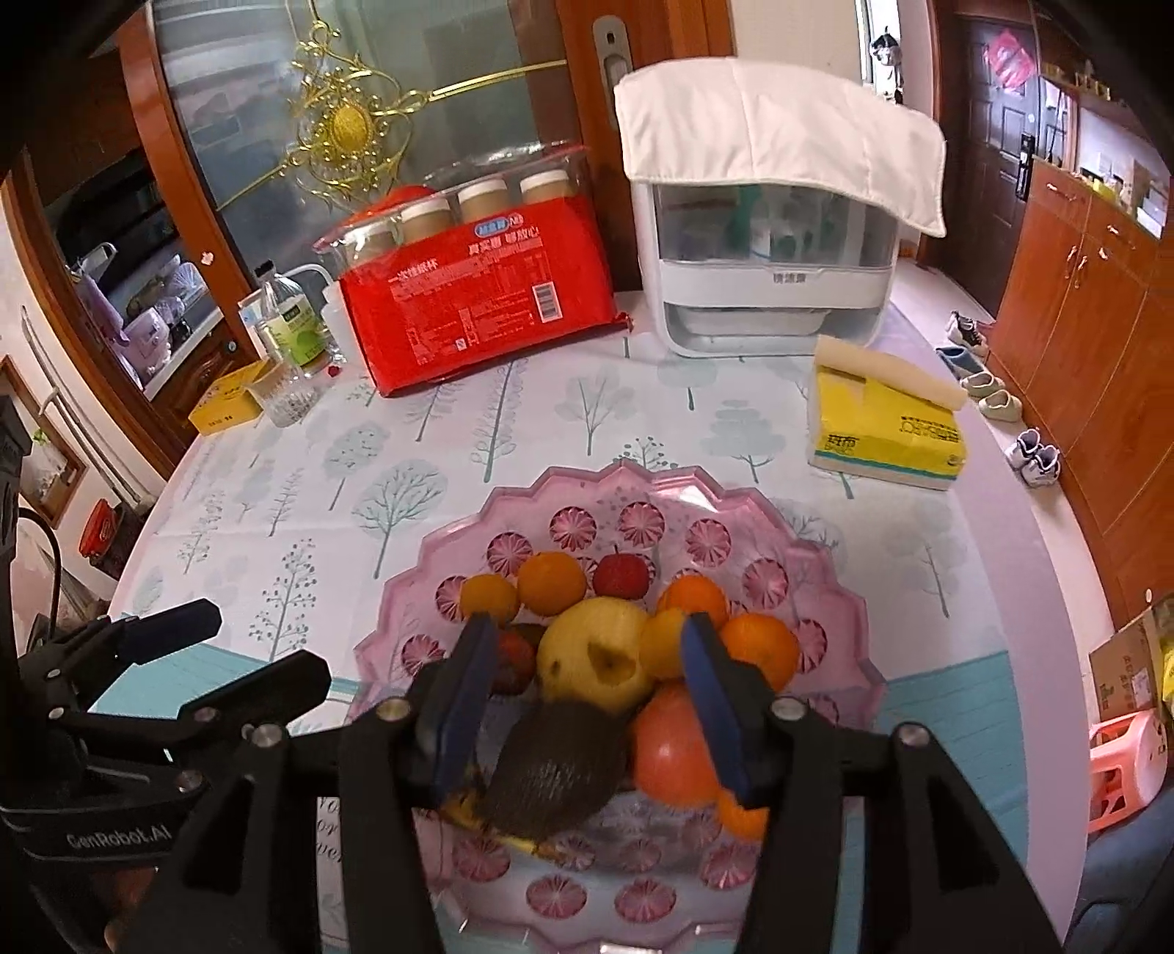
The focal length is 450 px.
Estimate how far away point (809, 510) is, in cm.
31.1
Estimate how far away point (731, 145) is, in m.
0.241
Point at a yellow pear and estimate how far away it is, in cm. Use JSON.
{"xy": [599, 650], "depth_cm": 21.9}
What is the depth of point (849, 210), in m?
0.286
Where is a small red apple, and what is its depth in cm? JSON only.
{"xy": [622, 574], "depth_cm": 25.3}
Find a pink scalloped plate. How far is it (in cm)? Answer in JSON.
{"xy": [639, 481], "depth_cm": 27.2}
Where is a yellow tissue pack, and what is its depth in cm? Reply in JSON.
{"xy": [885, 430], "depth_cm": 28.1}
